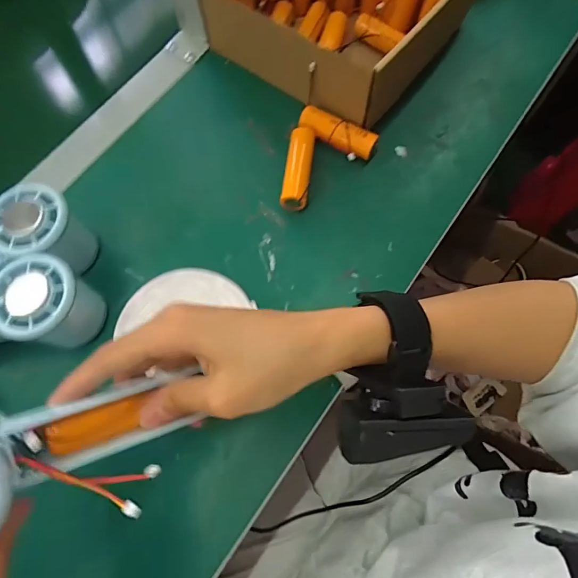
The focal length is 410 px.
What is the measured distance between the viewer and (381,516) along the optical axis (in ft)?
1.193

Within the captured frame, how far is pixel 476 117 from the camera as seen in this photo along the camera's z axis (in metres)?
0.397

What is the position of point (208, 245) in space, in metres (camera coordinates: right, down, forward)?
(-0.069, -0.038, 0.352)

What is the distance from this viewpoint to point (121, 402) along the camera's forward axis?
0.657 feet

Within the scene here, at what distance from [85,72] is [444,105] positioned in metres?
0.617

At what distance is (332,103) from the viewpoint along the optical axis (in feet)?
1.212

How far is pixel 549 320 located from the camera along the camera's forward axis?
245mm

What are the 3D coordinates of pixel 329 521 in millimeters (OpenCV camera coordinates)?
(40, 227, 401)

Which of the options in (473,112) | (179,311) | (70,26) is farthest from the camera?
(70,26)

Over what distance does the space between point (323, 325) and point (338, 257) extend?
0.147 m

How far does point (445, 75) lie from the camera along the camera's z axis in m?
0.419

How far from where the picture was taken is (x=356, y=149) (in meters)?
0.360

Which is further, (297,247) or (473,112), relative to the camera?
(473,112)

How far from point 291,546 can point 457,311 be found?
30.0cm

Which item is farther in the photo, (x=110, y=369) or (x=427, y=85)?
(x=427, y=85)

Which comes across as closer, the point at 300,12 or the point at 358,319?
the point at 358,319

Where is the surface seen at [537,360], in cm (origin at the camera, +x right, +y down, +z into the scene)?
(14.8, 4.2, 24.5)

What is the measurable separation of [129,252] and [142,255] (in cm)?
1.2

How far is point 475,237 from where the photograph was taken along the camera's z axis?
0.846 meters

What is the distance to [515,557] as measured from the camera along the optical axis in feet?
0.609

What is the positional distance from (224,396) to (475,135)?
346 millimetres

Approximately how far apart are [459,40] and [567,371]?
1.206 ft

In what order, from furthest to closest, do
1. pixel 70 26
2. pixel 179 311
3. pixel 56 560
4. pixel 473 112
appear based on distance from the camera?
pixel 70 26, pixel 473 112, pixel 56 560, pixel 179 311
